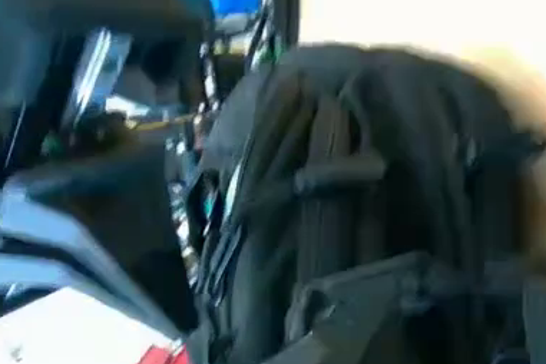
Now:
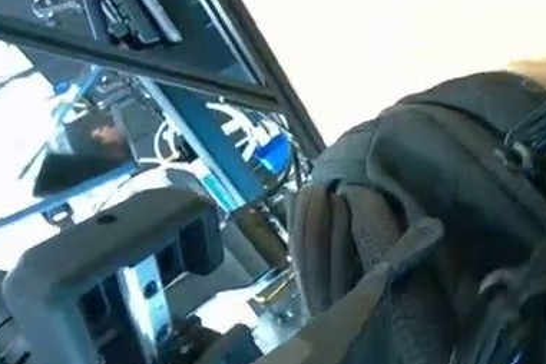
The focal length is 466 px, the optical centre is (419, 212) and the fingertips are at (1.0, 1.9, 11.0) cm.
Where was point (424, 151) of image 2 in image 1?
[399, 103]
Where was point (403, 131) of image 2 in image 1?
[392, 77]
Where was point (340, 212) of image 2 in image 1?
[306, 108]
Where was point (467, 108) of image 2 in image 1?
[450, 91]
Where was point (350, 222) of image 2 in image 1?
[312, 121]
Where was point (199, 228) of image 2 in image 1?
[180, 44]
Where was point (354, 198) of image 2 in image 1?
[324, 104]
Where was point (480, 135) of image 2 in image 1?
[448, 118]
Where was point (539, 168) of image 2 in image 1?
[472, 167]
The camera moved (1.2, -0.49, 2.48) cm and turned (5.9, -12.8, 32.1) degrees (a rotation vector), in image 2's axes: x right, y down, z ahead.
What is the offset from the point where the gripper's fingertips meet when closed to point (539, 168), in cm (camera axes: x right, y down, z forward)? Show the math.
Match in image 1: (472, 167)
Lens distortion: small
With the camera's turn undone = (472, 167) rotated by (-5.9, 12.8, -32.1) degrees = (555, 161)
Shift in x = 555 - 539 = 16 px
Pixels from centre = 555 - 419 = 136 px
Depth = (focal length * move right - pixels from centre * move ahead) / shift = (466 * 1.2 - 136 * 2.48) / 16 = (559.2 - 337.28) / 16 = 221.92 / 16 = 13.9 cm
Right of the camera = (x - centre x) * depth / focal length = (539 - 419) * 13.9 / 466 = 3.6 cm
Down from the camera = (y - centre y) * depth / focal length = (168 - 212) * 13.9 / 466 = -1.3 cm
Offset = (right, down, depth) - fingertips = (3.6, -1.3, 13.9) - (1.0, 1.9, 11.0) = (2.6, -3.2, 2.9) cm
Is that point where the fingertips would close? no
